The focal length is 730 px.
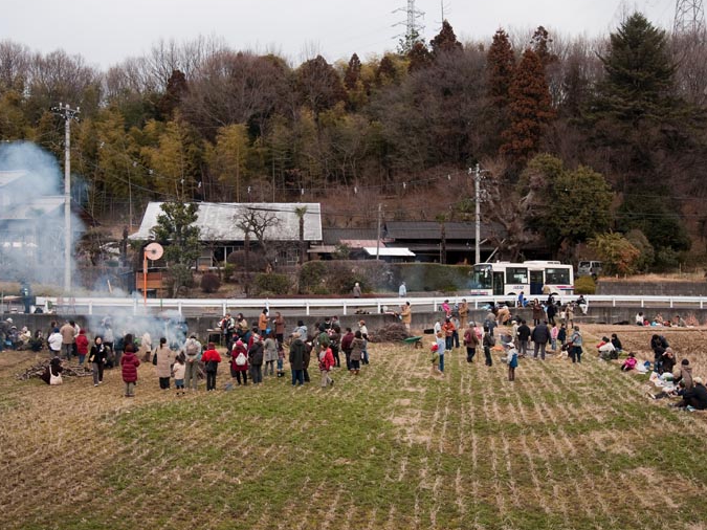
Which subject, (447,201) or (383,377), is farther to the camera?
(447,201)

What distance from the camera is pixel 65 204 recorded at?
98.0 feet

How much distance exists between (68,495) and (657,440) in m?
10.1

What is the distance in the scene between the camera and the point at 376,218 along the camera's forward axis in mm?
62747

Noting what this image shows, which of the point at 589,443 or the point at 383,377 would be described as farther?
the point at 383,377

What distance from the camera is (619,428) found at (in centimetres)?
1428

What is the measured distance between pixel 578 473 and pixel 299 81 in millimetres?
69951

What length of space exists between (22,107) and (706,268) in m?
47.7

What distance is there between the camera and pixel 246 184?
68.8 meters

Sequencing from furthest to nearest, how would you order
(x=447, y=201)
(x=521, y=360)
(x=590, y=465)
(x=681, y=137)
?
(x=447, y=201)
(x=681, y=137)
(x=521, y=360)
(x=590, y=465)

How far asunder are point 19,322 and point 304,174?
1849 inches

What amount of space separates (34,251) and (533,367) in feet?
76.4

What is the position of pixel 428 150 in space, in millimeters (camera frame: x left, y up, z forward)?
(-7147, 10853, 68970)

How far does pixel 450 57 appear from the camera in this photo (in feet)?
225

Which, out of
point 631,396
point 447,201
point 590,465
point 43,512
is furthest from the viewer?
point 447,201

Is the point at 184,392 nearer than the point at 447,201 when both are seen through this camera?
Yes

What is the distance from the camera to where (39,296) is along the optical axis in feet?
96.7

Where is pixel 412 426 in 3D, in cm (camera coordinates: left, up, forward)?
(-117, -321, 1448)

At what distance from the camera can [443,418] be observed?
15.2m

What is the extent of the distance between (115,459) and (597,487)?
25.2 feet

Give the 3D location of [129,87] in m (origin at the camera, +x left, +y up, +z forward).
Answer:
(24.01, 19.05, 79.32)

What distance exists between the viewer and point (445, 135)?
67793mm

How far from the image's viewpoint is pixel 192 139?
6875cm
